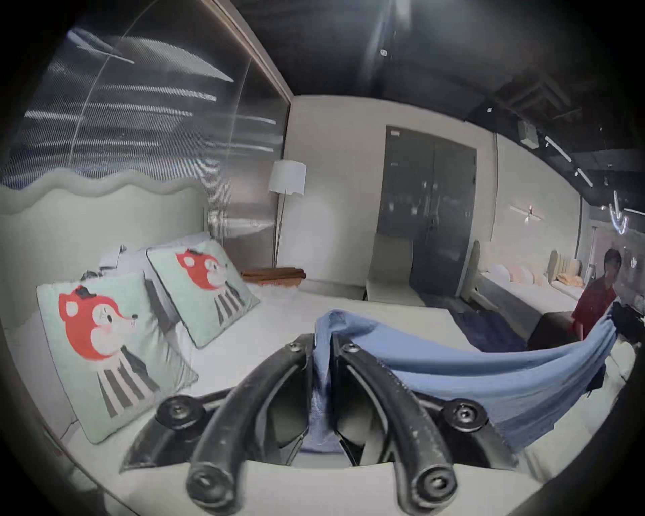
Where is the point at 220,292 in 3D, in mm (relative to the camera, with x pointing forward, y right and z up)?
(686, -405, -134)

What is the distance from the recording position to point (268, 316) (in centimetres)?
80.2

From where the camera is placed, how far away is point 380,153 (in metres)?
2.210

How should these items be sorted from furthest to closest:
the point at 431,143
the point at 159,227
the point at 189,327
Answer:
the point at 431,143
the point at 159,227
the point at 189,327

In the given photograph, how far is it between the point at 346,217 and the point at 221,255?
1871 millimetres

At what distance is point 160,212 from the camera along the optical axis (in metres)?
0.720

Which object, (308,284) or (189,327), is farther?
(308,284)

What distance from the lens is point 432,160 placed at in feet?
6.958

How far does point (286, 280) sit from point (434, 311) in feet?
3.618

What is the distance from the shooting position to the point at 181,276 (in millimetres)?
567

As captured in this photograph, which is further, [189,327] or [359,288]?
[359,288]

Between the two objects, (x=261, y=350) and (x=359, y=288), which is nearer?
(x=261, y=350)

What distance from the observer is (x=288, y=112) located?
223.1 centimetres

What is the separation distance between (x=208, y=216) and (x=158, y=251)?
0.762 meters

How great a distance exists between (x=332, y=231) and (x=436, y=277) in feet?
5.482

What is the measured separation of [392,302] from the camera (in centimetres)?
124.4

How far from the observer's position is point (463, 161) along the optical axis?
6.671 feet

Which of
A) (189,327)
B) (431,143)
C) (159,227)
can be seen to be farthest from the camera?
(431,143)

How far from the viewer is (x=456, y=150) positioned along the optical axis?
201.5cm

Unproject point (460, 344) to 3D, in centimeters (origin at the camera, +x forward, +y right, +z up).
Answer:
(64.7, 60.5, -37.9)

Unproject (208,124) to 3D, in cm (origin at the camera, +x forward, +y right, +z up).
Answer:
(96.9, -80.4, 94.3)

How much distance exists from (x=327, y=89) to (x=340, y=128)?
0.685 meters

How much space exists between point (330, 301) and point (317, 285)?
1557mm
